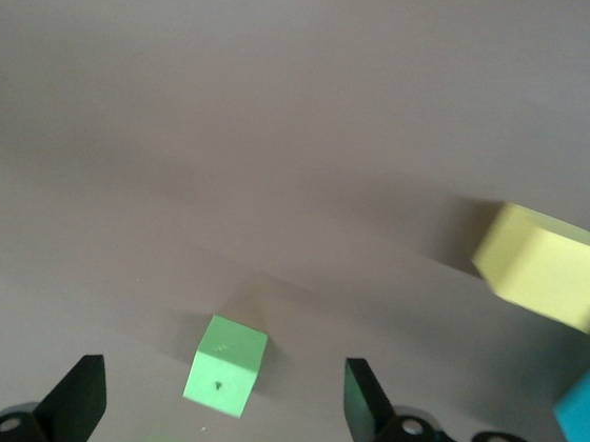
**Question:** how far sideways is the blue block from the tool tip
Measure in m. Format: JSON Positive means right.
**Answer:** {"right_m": 0.300}

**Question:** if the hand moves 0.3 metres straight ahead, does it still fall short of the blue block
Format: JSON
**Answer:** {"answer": false}

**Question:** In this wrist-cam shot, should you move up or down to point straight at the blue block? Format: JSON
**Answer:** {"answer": "down"}

